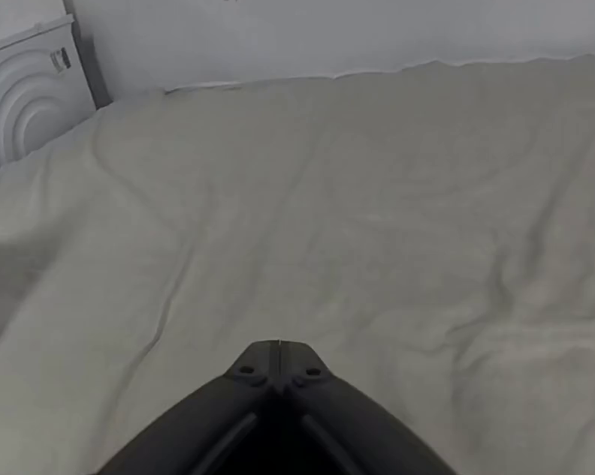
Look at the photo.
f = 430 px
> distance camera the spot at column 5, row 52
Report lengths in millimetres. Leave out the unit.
1000
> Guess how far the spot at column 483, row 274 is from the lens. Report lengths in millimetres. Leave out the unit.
382
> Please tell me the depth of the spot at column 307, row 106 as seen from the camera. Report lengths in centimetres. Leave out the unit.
85.5
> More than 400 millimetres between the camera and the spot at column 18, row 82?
Yes.
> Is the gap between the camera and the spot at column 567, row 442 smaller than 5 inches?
No.
